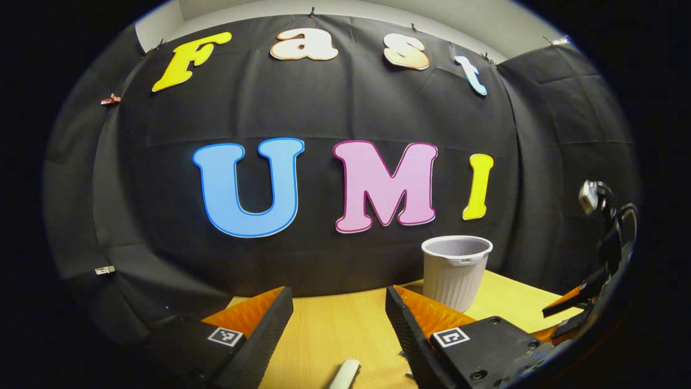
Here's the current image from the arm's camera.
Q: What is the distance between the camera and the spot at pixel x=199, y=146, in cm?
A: ~42.3cm.
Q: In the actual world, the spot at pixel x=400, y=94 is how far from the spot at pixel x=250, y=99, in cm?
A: ~43.8cm.
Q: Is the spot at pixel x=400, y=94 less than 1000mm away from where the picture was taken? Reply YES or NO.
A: YES.
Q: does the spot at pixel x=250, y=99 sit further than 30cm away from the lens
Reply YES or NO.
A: YES.
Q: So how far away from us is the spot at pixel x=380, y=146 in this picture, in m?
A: ~0.539m.
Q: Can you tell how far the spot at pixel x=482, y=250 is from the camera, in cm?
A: ~47.5cm.
